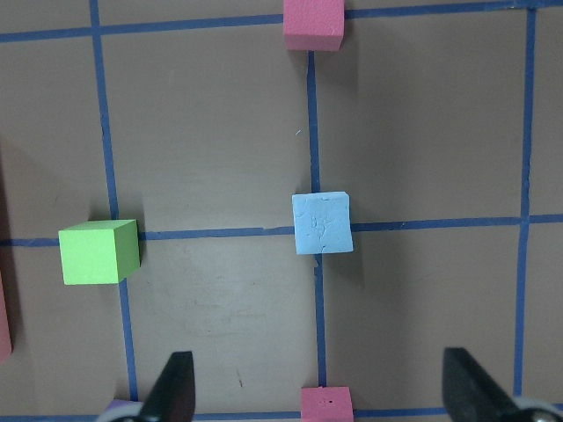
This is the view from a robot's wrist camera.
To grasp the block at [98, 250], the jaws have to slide left.
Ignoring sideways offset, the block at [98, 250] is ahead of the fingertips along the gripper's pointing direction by 0.273 m.
